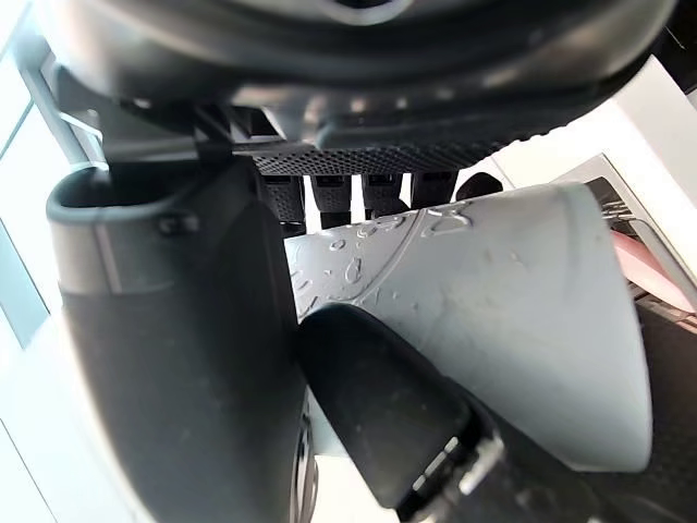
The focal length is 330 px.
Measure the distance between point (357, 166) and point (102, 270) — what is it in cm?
6.9

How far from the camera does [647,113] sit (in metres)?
0.263

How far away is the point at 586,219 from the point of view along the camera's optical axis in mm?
66

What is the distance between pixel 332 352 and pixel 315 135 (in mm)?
41

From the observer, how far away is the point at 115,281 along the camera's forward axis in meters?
0.044

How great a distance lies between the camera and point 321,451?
3.14 inches

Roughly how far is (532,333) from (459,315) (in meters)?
0.014

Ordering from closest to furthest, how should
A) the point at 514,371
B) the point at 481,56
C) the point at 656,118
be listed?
the point at 481,56
the point at 514,371
the point at 656,118

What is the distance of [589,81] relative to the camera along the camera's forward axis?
0.047 meters

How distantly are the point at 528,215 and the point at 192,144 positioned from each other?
0.067 meters

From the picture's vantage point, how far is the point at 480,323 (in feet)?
0.225

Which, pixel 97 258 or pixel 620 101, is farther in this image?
pixel 620 101

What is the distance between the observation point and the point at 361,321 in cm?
6.6

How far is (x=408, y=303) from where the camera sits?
0.257 ft

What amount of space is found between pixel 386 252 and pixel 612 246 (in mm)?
49

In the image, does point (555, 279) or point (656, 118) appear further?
point (656, 118)

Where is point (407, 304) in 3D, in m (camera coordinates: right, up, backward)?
(0.013, -0.009, -0.078)

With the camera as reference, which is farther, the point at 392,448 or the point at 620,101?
the point at 620,101

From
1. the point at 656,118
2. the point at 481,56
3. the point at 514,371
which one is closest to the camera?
the point at 481,56

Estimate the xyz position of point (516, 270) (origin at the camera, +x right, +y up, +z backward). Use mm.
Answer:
(34, -1, -69)

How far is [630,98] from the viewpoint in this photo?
269mm

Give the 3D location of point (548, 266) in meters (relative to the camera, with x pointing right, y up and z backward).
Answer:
(0.039, 0.000, -0.066)

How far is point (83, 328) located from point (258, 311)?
0.024m
